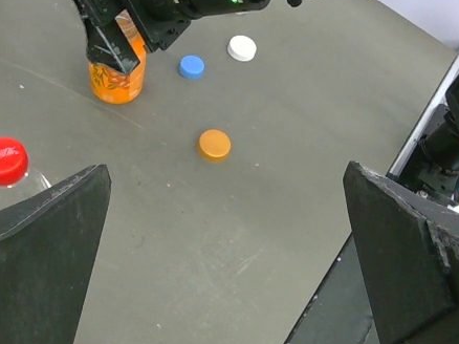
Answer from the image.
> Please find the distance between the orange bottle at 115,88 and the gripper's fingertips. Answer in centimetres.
Around 35.2 cm to the orange bottle at 115,88.
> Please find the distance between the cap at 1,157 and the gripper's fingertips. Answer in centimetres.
Around 18.5 cm to the cap at 1,157.
